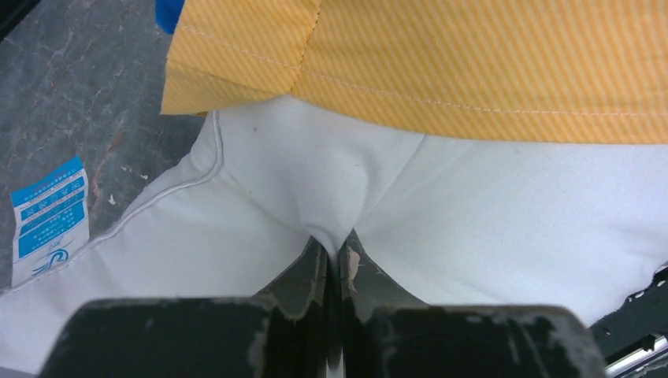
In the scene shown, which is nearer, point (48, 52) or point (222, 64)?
point (222, 64)

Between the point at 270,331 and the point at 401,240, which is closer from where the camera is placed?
the point at 270,331

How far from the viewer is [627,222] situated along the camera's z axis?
0.528 ft

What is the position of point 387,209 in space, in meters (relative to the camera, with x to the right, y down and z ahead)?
(0.023, 0.009, 0.164)

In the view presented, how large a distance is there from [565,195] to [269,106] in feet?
0.48

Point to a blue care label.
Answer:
(48, 216)

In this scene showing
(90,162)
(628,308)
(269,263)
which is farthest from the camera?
(90,162)

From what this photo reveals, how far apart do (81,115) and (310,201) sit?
1.089ft

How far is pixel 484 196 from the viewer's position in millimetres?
161

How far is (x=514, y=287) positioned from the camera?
165 mm

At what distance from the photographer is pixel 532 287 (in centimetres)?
16.5

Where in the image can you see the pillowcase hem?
[379,87]

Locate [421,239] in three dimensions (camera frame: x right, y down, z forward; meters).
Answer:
(0.039, 0.024, 0.164)

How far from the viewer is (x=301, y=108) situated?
0.541 ft

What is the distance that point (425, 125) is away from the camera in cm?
15.9

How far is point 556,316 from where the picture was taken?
0.03 metres

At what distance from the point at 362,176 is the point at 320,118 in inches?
1.36

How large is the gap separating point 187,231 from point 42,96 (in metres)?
0.31

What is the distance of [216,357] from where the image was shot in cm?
3.0
